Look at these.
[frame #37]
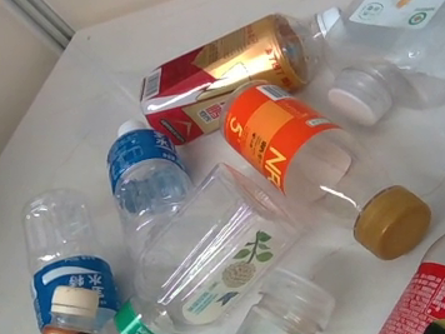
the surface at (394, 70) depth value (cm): 32.5
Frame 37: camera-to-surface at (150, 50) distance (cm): 61.9
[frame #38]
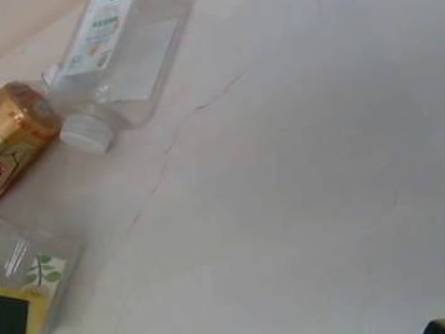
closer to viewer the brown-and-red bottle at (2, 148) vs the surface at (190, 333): surface at (190, 333)
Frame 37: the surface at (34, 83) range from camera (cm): 81.4
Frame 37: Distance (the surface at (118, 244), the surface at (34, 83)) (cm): 48.4
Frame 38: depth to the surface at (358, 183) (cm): 28.2
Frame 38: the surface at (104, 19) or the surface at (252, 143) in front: surface at (252, 143)
